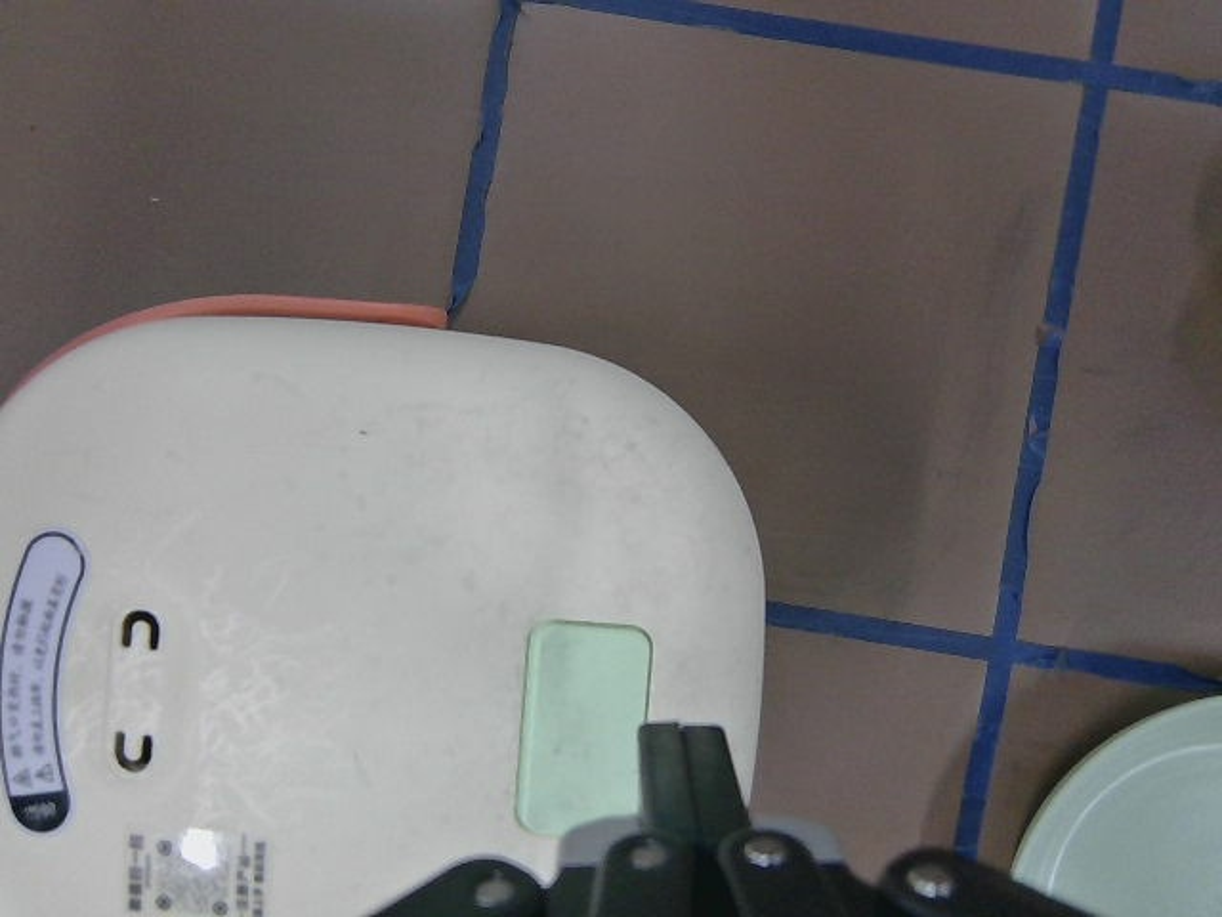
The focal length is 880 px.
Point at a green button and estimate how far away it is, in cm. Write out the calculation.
Location: (587, 669)
Edge pixels: (576, 825), (592, 623)
Size in the image = √((592 - 576)² + (825 - 623)²) = 203 px
Real size ≈ 4.3 cm
Distance from the camera = focal length · real size / size in the image = 880 · 4.3 / 203 = 18.6 cm
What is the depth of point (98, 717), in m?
0.182
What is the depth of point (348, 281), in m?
0.368
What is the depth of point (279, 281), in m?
0.369
